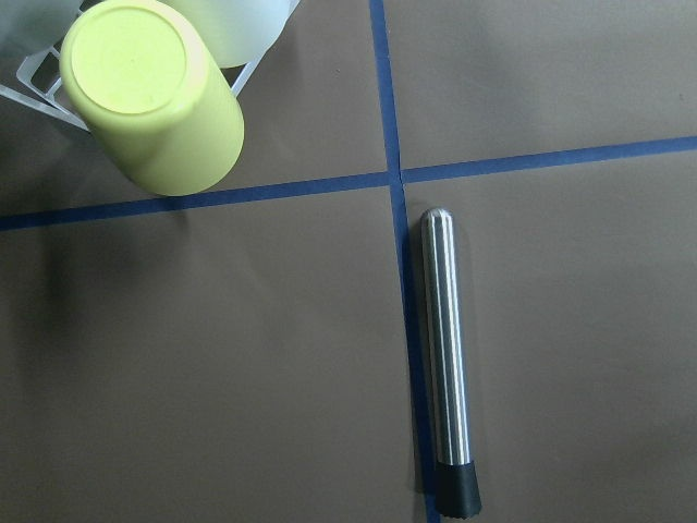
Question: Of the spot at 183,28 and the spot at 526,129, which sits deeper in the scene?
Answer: the spot at 526,129

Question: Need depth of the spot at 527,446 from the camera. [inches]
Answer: 14.1 in

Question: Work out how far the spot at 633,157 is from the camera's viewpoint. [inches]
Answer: 13.9 in

